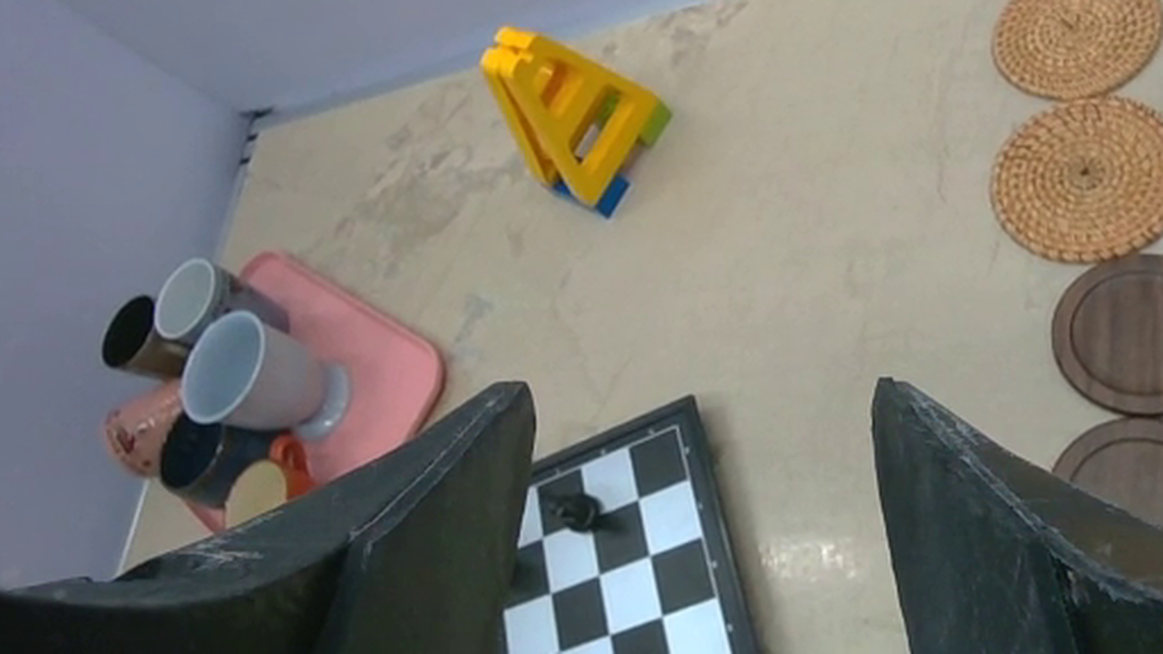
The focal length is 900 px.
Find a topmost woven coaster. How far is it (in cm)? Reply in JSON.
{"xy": [1080, 28], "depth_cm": 55.5}
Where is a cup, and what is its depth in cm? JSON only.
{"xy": [135, 346], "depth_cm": 76.9}
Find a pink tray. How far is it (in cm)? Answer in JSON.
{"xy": [398, 369], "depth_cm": 70.5}
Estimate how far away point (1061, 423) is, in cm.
47.2
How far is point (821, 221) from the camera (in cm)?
58.8
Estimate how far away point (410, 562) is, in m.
0.09
